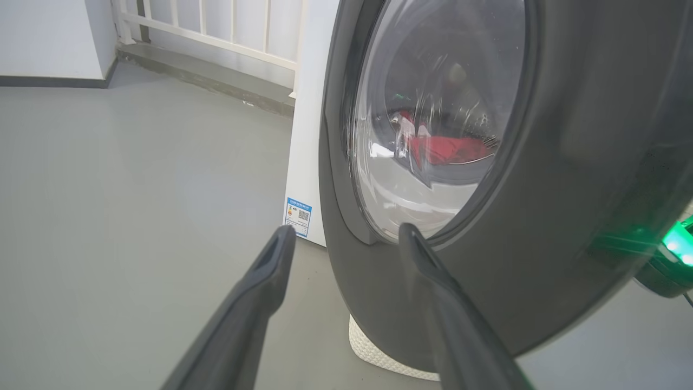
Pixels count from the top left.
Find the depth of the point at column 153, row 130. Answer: Estimated at 1046 mm.
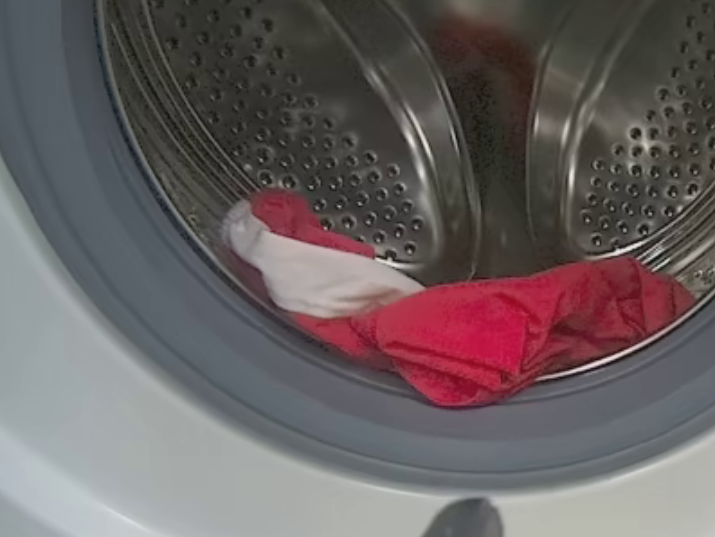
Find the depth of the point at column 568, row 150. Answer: Estimated at 688 mm.
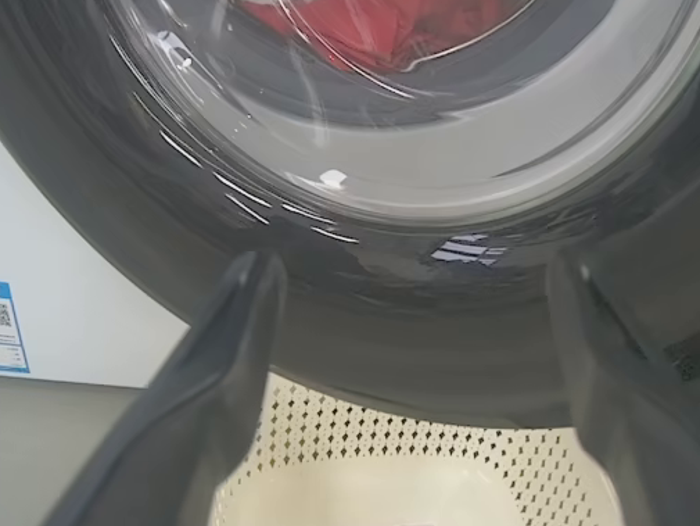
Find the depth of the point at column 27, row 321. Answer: Estimated at 569 mm.
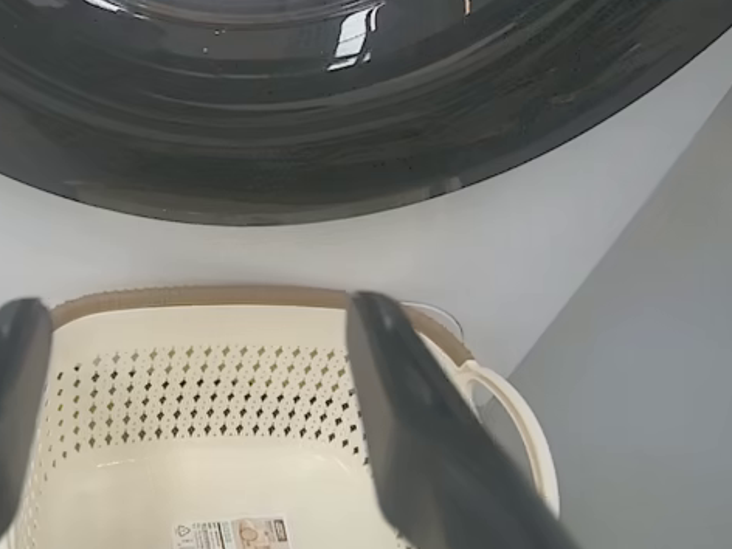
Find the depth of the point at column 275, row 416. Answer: Estimated at 574 mm.
